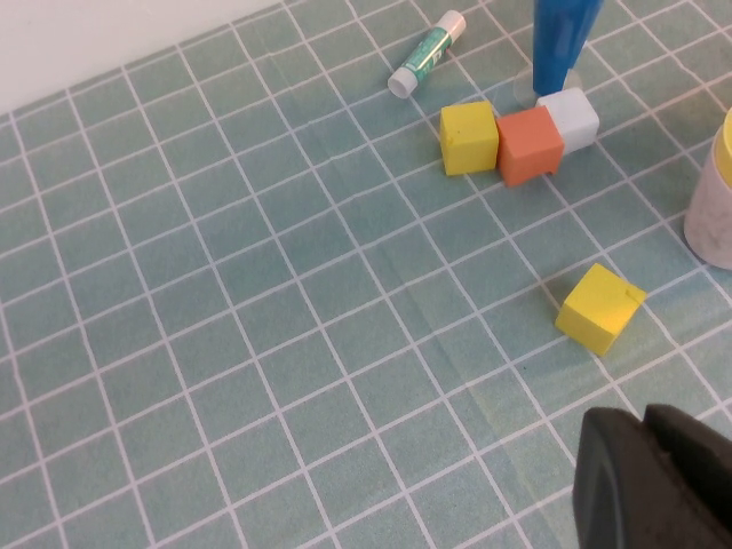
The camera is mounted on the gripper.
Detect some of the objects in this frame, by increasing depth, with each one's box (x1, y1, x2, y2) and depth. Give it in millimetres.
- yellow cube: [556, 264, 646, 356], 415 mm
- blue plastic object: [533, 0, 603, 96], 458 mm
- orange cube: [496, 106, 564, 186], 469 mm
- yellow cube: [440, 101, 499, 176], 478 mm
- white cube: [536, 88, 599, 154], 486 mm
- green and white tube: [388, 10, 466, 98], 551 mm

